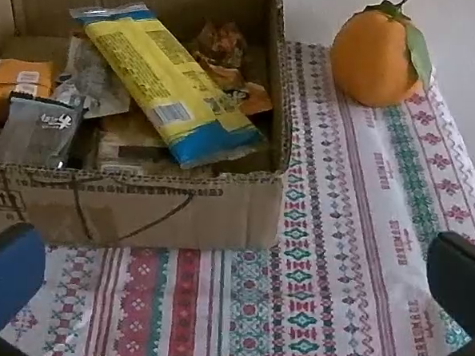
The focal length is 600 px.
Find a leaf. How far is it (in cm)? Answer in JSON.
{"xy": [418, 54], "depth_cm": 47.0}
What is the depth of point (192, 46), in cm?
54.7
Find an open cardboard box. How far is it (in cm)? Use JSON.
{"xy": [99, 207], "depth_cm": 33.4}
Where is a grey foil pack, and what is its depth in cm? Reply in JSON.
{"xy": [39, 135], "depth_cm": 37.5}
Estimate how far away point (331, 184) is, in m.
0.42
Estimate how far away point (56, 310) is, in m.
0.32
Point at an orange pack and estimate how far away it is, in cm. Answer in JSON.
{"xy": [15, 87], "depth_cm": 42.0}
